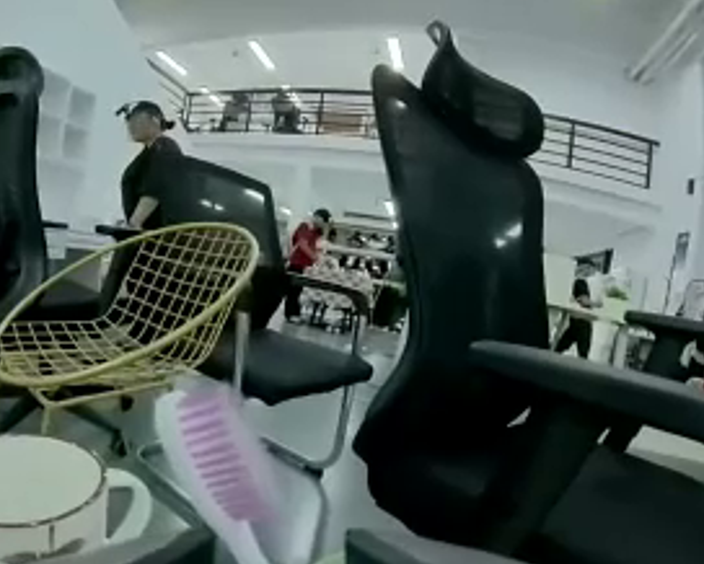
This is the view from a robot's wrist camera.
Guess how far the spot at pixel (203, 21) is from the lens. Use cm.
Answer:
547.4 centimeters
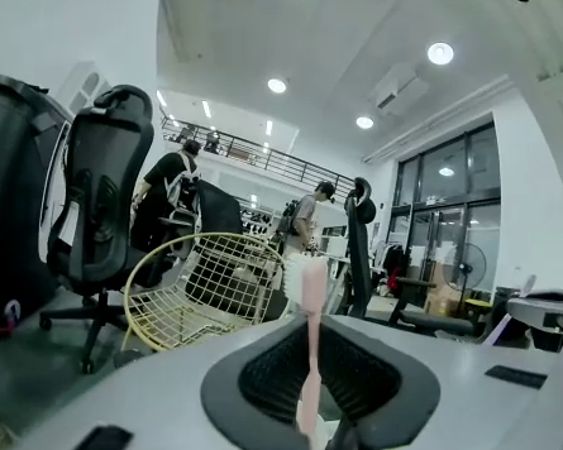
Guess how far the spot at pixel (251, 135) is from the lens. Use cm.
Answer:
615.7 centimeters
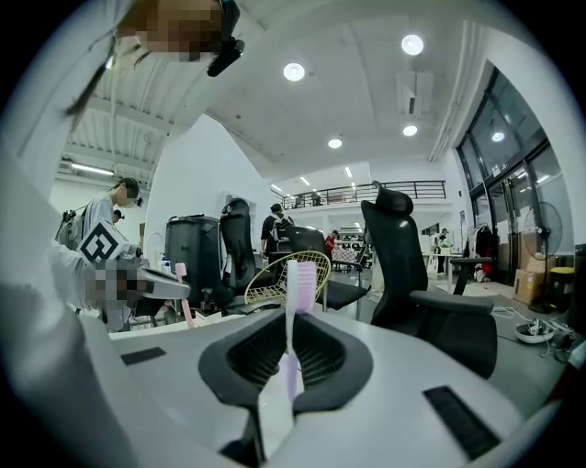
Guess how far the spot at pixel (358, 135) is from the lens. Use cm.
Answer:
432.7 centimeters
